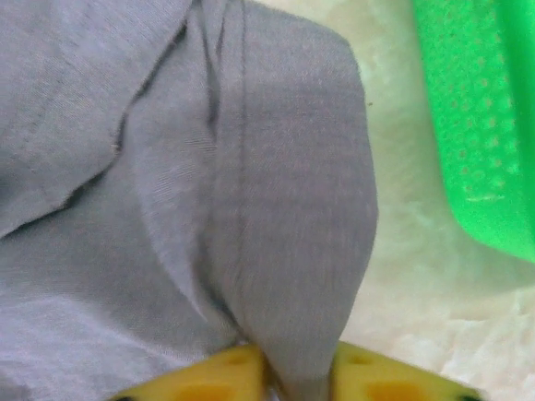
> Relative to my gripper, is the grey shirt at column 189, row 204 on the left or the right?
left
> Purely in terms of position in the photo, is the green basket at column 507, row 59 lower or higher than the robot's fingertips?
higher
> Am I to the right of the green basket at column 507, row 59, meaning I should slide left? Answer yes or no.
no
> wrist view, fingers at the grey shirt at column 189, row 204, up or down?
up
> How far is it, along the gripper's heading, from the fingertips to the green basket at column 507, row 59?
5.5 centimetres
